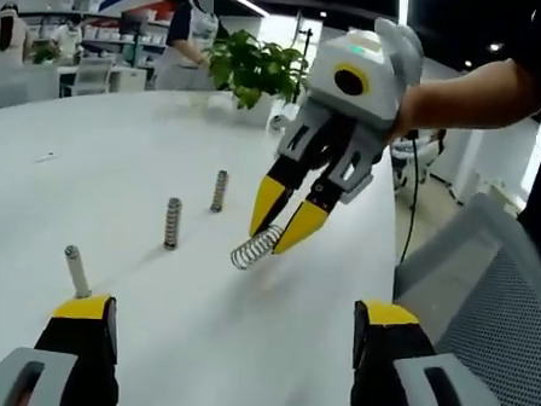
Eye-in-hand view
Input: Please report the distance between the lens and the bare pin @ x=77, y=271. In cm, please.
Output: ~14.6 centimetres
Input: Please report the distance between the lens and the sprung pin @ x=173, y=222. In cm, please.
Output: ~24.4 centimetres
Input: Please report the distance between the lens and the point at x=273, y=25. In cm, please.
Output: ~455.0 centimetres
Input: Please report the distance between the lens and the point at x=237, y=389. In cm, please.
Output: ~14.7 centimetres
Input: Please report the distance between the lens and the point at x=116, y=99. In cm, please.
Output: ~83.7 centimetres
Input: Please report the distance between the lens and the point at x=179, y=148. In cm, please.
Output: ~51.3 centimetres
